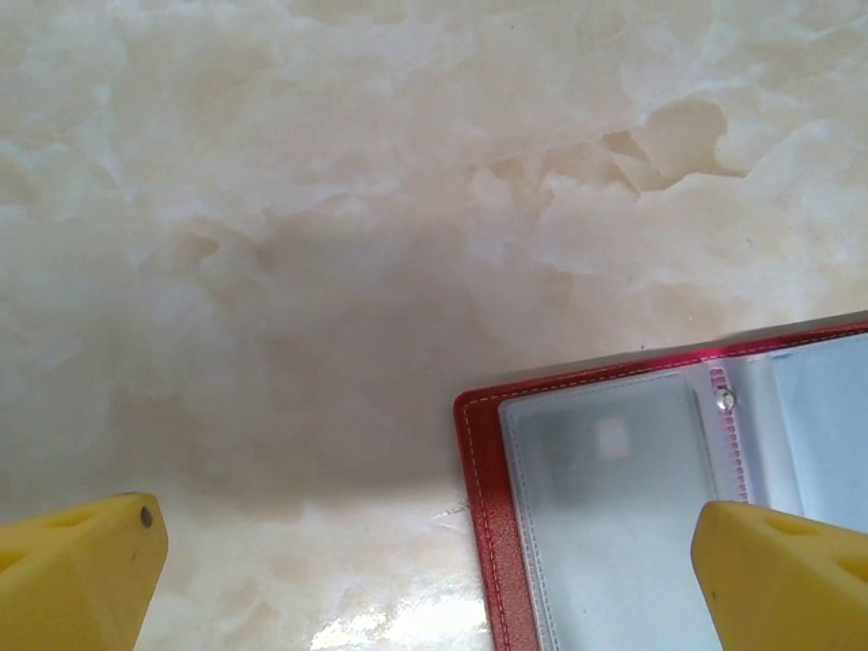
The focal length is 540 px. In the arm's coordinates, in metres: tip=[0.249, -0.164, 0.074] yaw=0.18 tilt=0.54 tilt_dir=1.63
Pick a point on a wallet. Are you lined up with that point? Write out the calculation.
Wallet: pixel (594, 467)
Spot straight below the gripper: (413, 464)
Gap right in the image ≈ 0.055 m
Gap up in the image ≈ -0.001 m
Image right, in the arm's axes = (cos(yaw), sin(yaw)) = (cos(0.18), sin(0.18)) = (0.984, 0.179)
Image up, in the arm's axes = (-sin(yaw), cos(yaw)) = (-0.179, 0.984)
Move = gap right * image right + gap up * image up = 0.055 * (0.984, 0.179) + (-0.001) * (-0.179, 0.984) = (0.054, 0.009) m
New position = tip + move = (0.249, -0.164) + (0.054, 0.009) = (0.303, -0.155) m
Distance to move = sqrt(0.054^2 + 0.009^2) = 0.055 m
Lined up (within 0.02 m)? 0.055 >= 0.02, so no
